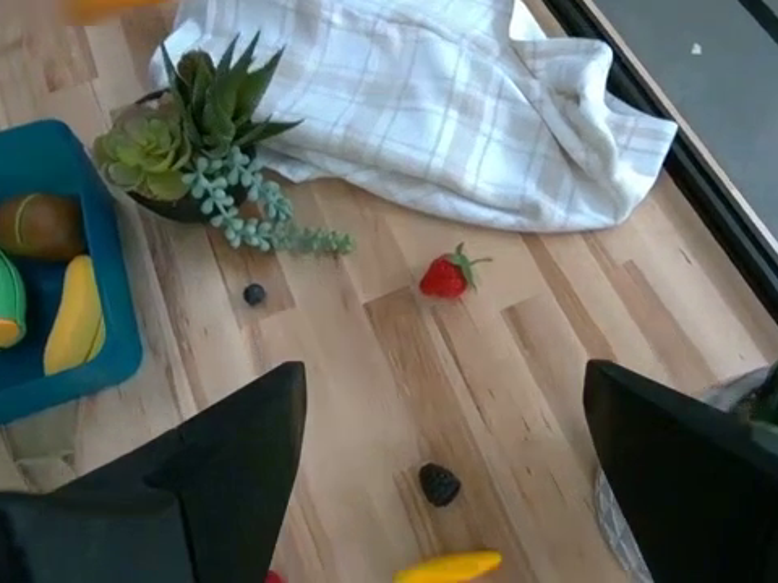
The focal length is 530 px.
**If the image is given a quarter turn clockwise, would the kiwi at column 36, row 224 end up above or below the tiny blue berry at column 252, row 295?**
above

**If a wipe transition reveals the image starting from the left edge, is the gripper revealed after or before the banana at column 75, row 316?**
after

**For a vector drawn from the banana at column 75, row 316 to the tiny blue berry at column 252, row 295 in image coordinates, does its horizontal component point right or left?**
right

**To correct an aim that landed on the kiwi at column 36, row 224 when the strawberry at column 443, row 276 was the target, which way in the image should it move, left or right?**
right

